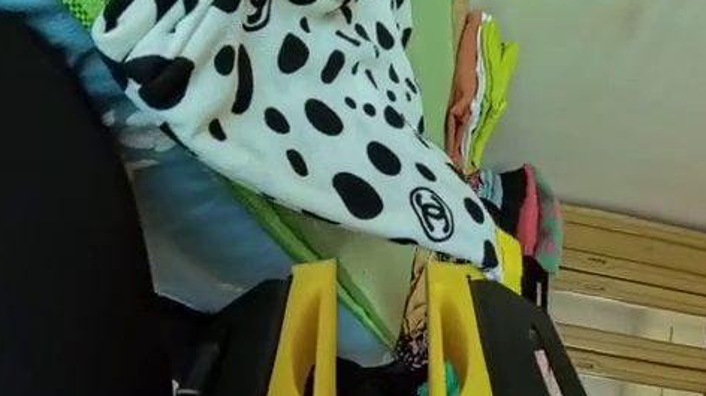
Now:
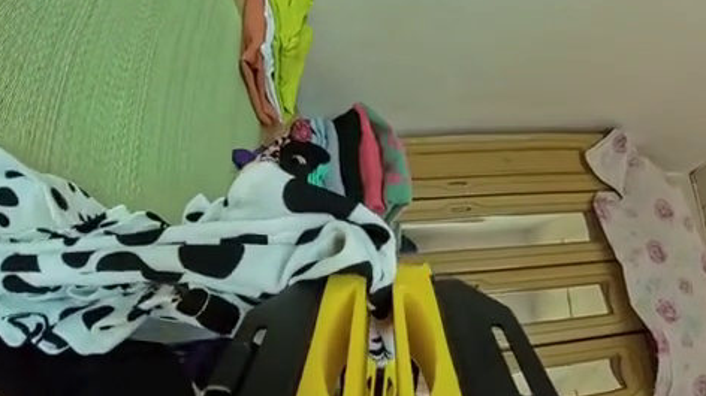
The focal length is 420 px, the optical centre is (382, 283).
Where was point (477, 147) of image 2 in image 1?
[625, 229]
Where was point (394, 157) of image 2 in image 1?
[551, 225]
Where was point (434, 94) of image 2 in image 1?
[598, 170]
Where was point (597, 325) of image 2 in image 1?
out of view
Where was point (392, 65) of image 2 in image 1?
[568, 134]
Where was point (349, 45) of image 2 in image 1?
[534, 107]
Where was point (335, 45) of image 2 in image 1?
[521, 104]
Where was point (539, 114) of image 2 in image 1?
[690, 211]
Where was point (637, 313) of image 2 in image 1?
out of view
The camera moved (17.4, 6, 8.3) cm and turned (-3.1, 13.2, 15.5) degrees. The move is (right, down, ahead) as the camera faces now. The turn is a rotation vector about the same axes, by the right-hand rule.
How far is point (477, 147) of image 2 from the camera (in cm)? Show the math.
In image 1: (625, 229)
Lens distortion: too large to triangulate
Depth ≈ 234.3 cm
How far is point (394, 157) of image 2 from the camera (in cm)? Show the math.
In image 1: (551, 225)
Lens distortion: too large to triangulate
Depth ≈ 178.0 cm
